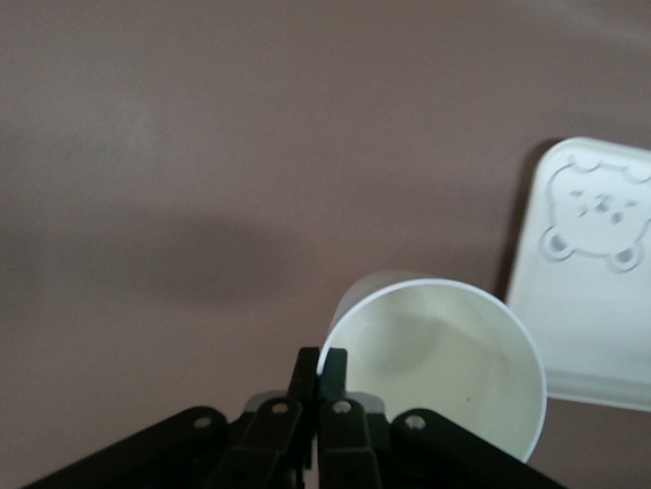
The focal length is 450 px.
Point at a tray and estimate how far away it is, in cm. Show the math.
Location: (614, 307)
Edge pixels: (601, 403), (639, 149)
Apparent size = √((639 − 601)² + (403 − 149)²) = 257 px
Physical size ≈ 22.4 cm
Distance from the camera = focal length × physical size ÷ apparent size = 450 × 22.4 ÷ 257 = 39.2 cm
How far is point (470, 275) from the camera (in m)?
0.377
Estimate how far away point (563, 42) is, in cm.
35.9
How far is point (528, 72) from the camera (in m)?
0.360
